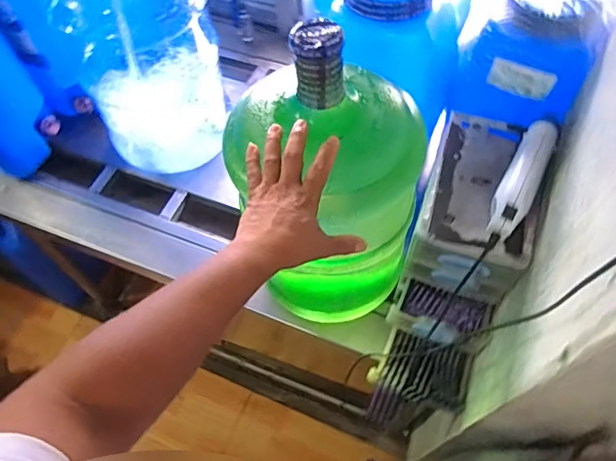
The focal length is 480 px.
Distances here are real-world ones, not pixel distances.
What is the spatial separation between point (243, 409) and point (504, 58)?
45.96 inches

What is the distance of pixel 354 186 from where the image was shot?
1.763 ft

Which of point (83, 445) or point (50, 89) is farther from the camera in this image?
point (50, 89)

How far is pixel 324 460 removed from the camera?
1.370m

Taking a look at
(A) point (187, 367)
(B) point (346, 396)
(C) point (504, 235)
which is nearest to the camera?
(A) point (187, 367)

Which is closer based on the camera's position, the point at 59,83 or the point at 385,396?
the point at 385,396

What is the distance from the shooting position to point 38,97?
3.333ft

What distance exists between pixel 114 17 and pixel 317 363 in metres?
1.099

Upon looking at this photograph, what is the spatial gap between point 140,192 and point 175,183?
0.098 m

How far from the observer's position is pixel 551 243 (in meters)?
0.572

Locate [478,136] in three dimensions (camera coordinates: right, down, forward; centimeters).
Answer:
(25.8, -14.3, 73.2)

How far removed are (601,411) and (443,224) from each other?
0.280 m

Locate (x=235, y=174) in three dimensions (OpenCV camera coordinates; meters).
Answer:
(-0.089, -0.068, 0.589)

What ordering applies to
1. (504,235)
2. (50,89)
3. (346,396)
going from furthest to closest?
(346,396) → (50,89) → (504,235)

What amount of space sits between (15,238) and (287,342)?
2.705 ft

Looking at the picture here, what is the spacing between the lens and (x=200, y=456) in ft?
4.473

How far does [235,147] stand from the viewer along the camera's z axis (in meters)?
0.598

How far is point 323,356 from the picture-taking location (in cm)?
150.3

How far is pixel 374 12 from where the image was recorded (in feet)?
2.091

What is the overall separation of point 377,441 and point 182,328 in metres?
1.131

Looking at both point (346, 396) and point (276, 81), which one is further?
point (346, 396)

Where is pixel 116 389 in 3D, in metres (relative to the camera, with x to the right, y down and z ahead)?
(-0.141, 0.117, 0.354)

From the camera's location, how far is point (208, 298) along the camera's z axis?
1.367ft
